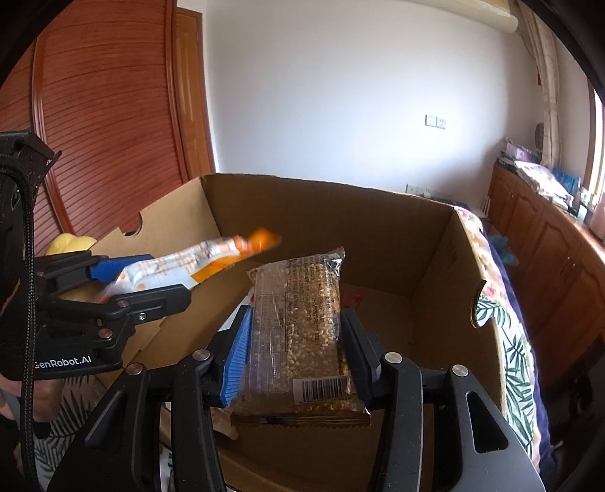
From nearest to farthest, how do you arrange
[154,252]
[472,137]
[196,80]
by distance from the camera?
[154,252]
[472,137]
[196,80]

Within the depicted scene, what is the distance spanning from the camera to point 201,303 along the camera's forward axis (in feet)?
0.855

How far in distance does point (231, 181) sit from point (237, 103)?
6.190ft

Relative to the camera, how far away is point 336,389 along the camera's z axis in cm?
8.0

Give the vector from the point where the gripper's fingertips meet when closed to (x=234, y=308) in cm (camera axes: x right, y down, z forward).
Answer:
(-7.2, 2.9, 12.5)

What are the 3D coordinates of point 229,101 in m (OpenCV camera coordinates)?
(-0.585, -1.302, 1.674)

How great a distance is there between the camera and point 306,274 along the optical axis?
0.401 feet

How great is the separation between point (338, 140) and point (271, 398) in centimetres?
185.2

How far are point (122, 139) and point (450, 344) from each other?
1.088 m

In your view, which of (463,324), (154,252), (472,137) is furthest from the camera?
(472,137)

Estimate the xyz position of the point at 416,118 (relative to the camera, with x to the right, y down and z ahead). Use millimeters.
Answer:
(879, -977, 1345)

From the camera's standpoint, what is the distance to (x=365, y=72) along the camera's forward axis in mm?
1260

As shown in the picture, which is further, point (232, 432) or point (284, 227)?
point (284, 227)

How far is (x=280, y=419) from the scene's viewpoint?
0.074m

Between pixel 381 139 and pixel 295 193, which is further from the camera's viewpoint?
pixel 381 139

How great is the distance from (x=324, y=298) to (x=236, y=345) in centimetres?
4.7

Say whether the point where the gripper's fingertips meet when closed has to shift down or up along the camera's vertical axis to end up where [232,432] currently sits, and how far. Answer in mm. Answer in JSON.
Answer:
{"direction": "down", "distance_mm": 103}

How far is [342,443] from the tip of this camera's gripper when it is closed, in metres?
0.116

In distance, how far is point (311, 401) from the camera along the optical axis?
0.078m

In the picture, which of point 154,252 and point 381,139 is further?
point 381,139

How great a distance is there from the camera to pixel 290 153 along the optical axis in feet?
6.025

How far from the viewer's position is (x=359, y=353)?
8.0cm

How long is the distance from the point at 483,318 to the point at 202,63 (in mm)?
2356

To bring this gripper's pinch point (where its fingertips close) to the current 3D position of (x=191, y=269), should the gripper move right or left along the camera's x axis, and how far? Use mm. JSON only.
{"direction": "left", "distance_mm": 70}

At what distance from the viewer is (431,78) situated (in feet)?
3.647

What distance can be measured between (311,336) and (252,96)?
2035mm

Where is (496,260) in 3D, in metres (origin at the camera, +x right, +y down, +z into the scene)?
(0.801, 0.038, 0.676)
